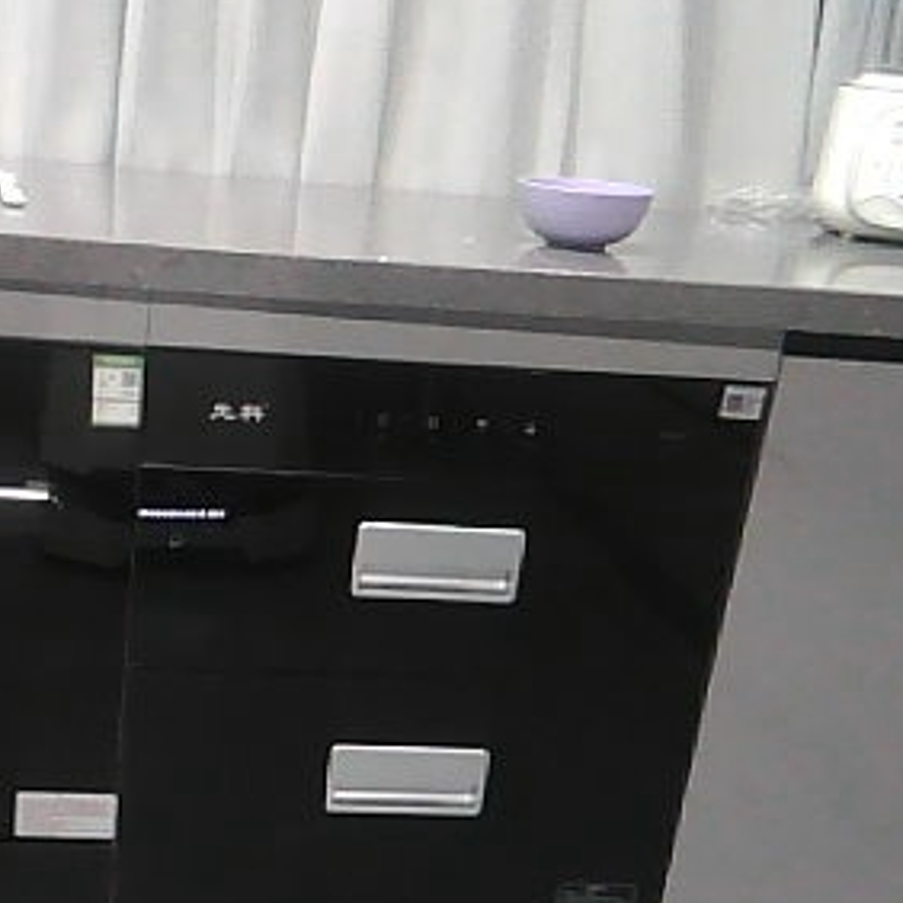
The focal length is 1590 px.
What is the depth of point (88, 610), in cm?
147.0
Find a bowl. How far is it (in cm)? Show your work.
Pixel: (577, 212)
Edge pixels: (523, 212), (645, 212)
Size in pixels = 645 − 523 = 122 px
True size ≈ 11.4 cm
Distance from the camera = focal length × true size ÷ size in pixels = 1590 × 11.4 ÷ 122 = 148.6 cm
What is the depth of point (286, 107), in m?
1.945
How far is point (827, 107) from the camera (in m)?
1.992
